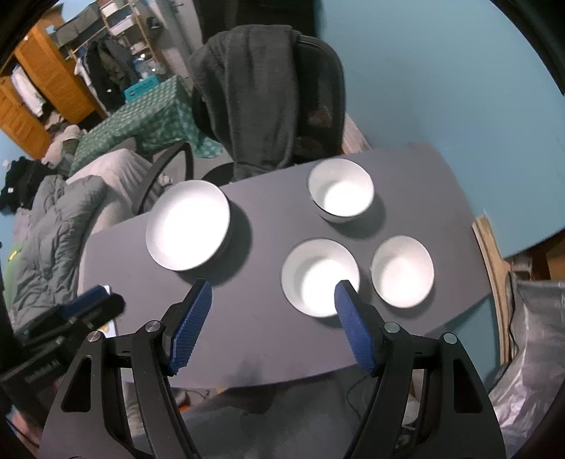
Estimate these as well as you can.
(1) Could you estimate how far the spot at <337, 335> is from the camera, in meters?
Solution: Its depth is about 0.280 meters.
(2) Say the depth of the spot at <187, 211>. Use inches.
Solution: The camera is 14.1 inches from the spot at <187, 211>.
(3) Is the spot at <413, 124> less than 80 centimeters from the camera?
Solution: Yes
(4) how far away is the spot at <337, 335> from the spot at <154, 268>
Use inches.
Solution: That's roughly 13.0 inches.
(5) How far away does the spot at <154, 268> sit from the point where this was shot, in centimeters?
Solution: Looks like 35.4 centimeters.
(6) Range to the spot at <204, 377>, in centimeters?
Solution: It's roughly 27.8 centimeters from the lens.
